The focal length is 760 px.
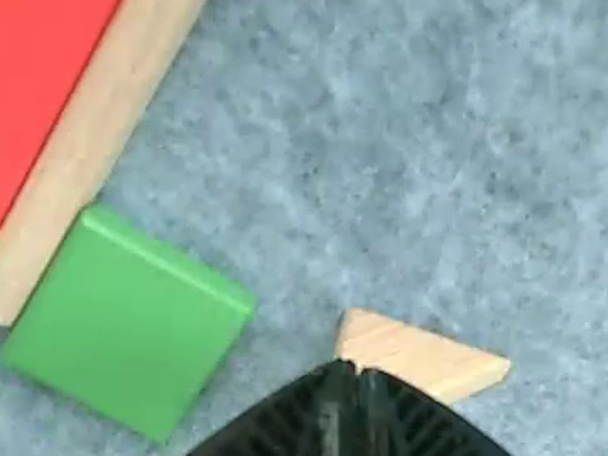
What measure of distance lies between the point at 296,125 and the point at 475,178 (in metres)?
0.034

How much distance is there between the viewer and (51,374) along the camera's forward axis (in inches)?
5.90

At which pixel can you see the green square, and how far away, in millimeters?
(127, 325), 145 millimeters

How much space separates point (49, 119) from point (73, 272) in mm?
28

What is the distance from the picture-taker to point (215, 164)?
14.3 cm

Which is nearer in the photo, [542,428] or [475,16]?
[475,16]

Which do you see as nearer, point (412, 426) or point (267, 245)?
point (412, 426)

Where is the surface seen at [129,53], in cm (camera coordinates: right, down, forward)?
(-2.8, -2.8, 13.0)

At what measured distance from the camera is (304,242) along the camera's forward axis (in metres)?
0.146

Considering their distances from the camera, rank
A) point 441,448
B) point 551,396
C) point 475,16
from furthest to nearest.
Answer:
1. point 551,396
2. point 475,16
3. point 441,448

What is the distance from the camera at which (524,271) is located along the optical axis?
143 mm

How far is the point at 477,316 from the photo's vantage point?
0.147 meters

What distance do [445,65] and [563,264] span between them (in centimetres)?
4.5

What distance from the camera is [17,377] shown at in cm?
16.1

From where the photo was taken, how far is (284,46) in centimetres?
13.5

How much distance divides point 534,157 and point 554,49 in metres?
0.020

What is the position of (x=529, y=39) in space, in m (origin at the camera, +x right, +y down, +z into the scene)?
(0.039, -0.033, 0.130)

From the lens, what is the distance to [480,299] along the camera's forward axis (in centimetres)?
14.6
